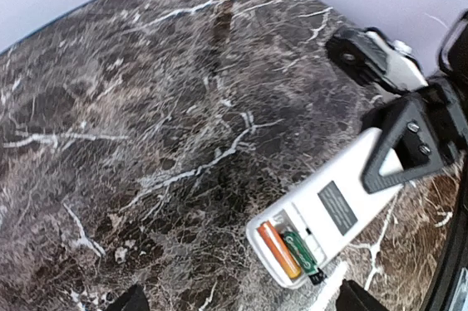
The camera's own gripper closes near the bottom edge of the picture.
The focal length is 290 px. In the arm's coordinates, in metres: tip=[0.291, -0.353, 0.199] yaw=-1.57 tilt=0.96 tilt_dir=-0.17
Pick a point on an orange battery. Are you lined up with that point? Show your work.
Orange battery: pixel (267, 230)
Where the gripper would land if lowered vertically: (199, 297)
Error right in the image ≈ 0.028 m
Error up in the image ≈ 0.041 m
Image right, in the arm's axes = (cos(yaw), sin(yaw)) = (cos(-1.57), sin(-1.57)) = (0.001, -1.000)
Image up, in the arm's axes = (-sin(yaw), cos(yaw)) = (1.000, 0.001)
Move = error right · image right + error up · image up = 0.028 · (0.001, -1.000) + 0.041 · (1.000, 0.001) = (0.041, -0.028) m
Goal = tip + move = (0.291, -0.353) + (0.041, -0.028) = (0.332, -0.381) m
Distance to move = √(0.041² + (-0.028)²) = 0.050 m
Lined up (within 0.02 m)? 0.050 ≥ 0.02, so no
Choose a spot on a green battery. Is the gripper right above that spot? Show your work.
Green battery: pixel (297, 246)
Where the gripper would land if lowered vertically: (199, 297)
Error right in the image ≈ 0.049 m
Error up in the image ≈ 0.031 m
Image right, in the arm's axes = (cos(yaw), sin(yaw)) = (cos(-1.57), sin(-1.57)) = (0.001, -1.000)
Image up, in the arm's axes = (-sin(yaw), cos(yaw)) = (1.000, 0.001)
Move = error right · image right + error up · image up = 0.049 · (0.001, -1.000) + 0.031 · (1.000, 0.001) = (0.031, -0.049) m
Goal = tip + move = (0.291, -0.353) + (0.031, -0.049) = (0.322, -0.402) m
Distance to move = √(0.031² + (-0.049)²) = 0.058 m
Lined up (within 0.02 m)? 0.058 ≥ 0.02, so no
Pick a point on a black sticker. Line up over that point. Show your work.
Black sticker: pixel (341, 213)
Where the gripper would land if lowered vertically: (199, 297)
Error right in the image ≈ 0.080 m
Error up in the image ≈ 0.052 m
Image right, in the arm's axes = (cos(yaw), sin(yaw)) = (cos(-1.57), sin(-1.57)) = (0.001, -1.000)
Image up, in the arm's axes = (-sin(yaw), cos(yaw)) = (1.000, 0.001)
Move = error right · image right + error up · image up = 0.080 · (0.001, -1.000) + 0.052 · (1.000, 0.001) = (0.052, -0.080) m
Goal = tip + move = (0.291, -0.353) + (0.052, -0.080) = (0.343, -0.433) m
Distance to move = √(0.052² + (-0.080)²) = 0.095 m
Already lined up (within 0.02 m)? 0.095 ≥ 0.02, so no
